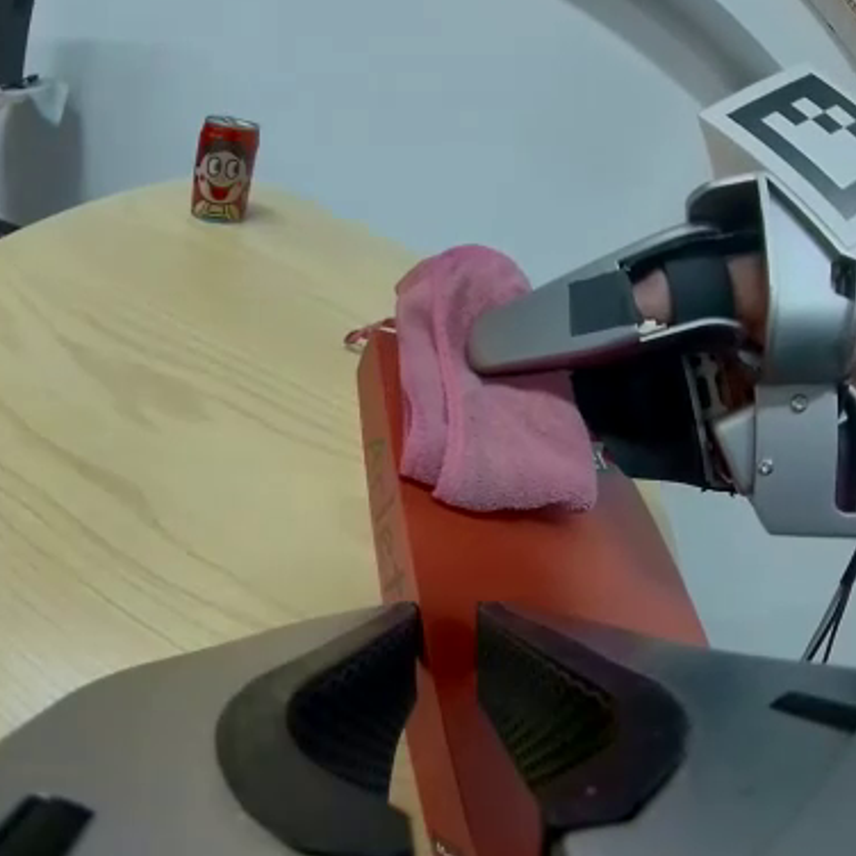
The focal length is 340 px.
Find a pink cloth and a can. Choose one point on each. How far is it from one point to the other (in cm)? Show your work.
Pink cloth: at (483, 401), depth ≈ 14.0 cm
Can: at (226, 167), depth ≈ 21.4 cm
Gap in the image plane ≈ 28.5 cm
Depth gap = 21.4 - 14.0 = 7.4 cm
Distance = sqrt(gap in the image plane^2 + depth gap^2) = sqrt(28.5^2 + 7.4^2) = 29.4 cm
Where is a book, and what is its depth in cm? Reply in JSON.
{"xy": [545, 552], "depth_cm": 14.3}
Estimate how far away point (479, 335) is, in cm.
14.1
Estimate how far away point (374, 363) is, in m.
0.17
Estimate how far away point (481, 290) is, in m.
0.15
